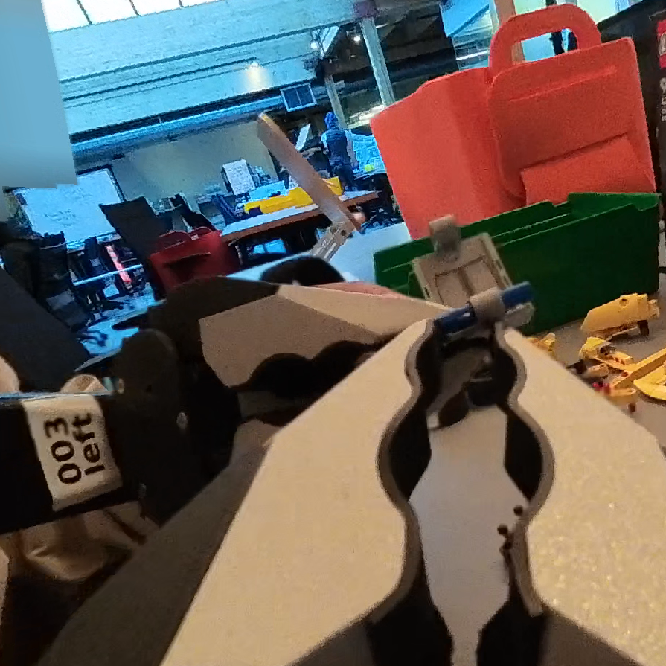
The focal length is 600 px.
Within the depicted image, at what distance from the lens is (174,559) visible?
81mm

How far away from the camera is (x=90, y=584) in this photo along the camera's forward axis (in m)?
0.385

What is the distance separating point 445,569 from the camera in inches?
11.90

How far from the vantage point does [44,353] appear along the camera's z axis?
1382 mm

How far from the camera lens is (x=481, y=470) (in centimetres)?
38.2

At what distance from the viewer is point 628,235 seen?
57.5 cm

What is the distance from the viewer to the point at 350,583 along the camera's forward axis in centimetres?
7.2

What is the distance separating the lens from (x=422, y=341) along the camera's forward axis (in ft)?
0.401

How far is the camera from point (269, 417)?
20.2cm
